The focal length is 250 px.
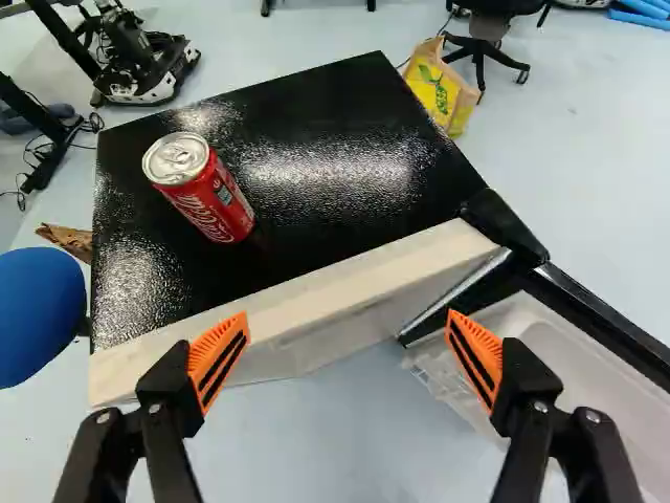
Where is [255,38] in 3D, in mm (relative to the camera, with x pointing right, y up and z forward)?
(-695, 1729, 1912)

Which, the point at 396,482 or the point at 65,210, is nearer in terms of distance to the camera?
the point at 396,482

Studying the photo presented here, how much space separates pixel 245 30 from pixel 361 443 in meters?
2.830

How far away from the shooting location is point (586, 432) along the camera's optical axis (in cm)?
9.3

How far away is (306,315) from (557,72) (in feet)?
7.884

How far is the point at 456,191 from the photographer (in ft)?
0.998

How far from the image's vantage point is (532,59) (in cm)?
169.2

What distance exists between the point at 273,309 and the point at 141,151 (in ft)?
1.052

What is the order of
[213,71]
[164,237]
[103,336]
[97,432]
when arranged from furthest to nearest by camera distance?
1. [213,71]
2. [164,237]
3. [103,336]
4. [97,432]

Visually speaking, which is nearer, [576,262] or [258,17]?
[576,262]

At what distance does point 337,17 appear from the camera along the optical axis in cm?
198.4

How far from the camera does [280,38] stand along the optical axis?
1900 millimetres

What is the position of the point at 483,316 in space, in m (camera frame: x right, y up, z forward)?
(0.196, -0.079, 0.357)

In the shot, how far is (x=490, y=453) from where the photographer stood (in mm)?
832

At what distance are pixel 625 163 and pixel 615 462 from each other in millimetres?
1987

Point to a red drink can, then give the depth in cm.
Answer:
(204, 194), 21.6 cm

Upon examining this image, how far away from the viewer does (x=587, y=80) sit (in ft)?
5.236

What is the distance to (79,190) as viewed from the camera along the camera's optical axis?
54.43 inches
